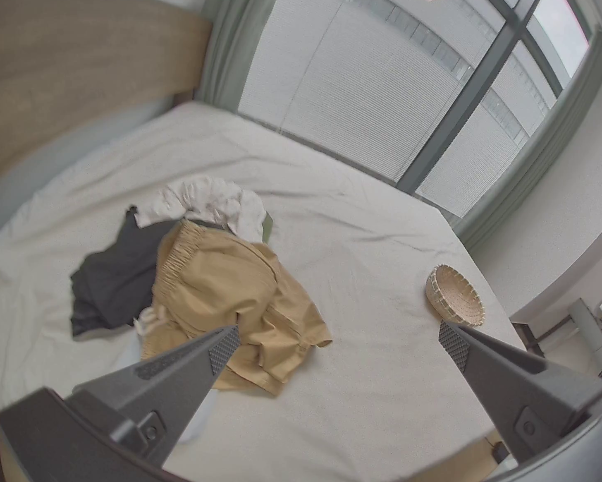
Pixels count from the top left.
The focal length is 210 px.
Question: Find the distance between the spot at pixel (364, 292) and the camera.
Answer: Looks like 23.1 inches.

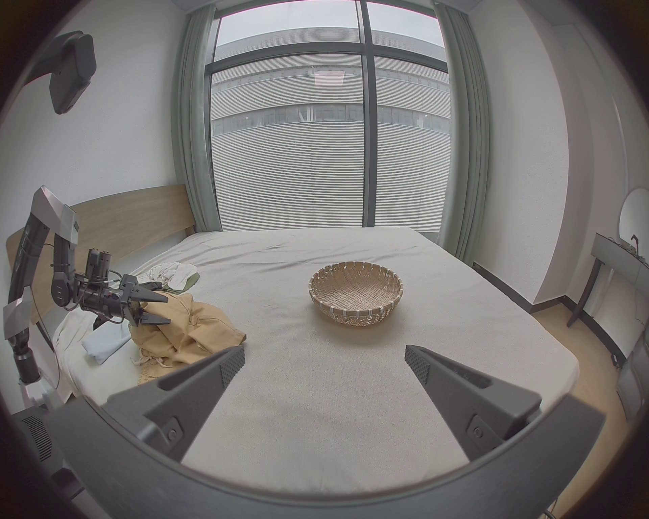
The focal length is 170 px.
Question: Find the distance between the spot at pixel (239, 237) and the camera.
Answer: Looks like 48.3 inches.

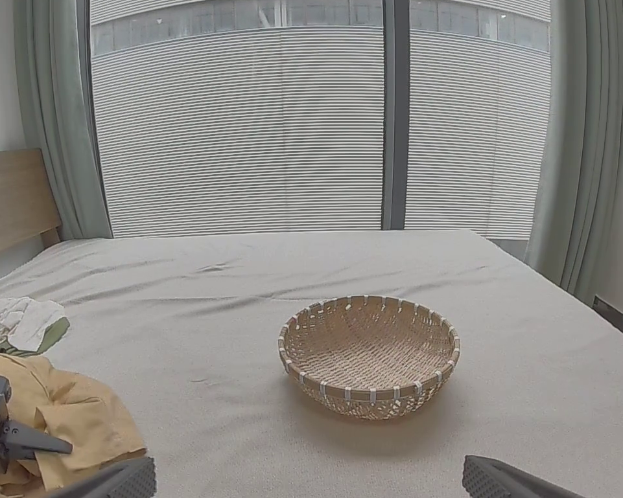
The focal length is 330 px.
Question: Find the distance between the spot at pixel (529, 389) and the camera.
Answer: Looks like 17.4 inches.

